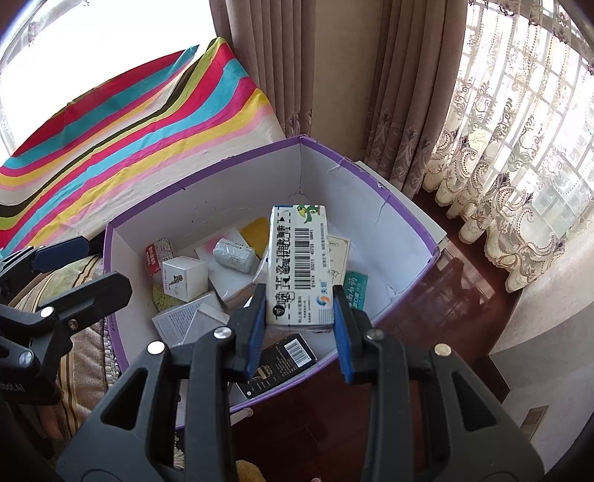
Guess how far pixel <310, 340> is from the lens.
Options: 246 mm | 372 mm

246 mm

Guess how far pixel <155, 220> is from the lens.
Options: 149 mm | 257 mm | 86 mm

257 mm

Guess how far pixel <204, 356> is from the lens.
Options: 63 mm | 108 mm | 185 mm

63 mm

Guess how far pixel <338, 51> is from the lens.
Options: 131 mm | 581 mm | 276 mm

581 mm

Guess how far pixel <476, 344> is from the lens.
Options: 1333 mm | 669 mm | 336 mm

669 mm

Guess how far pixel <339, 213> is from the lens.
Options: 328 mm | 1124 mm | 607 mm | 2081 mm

328 mm

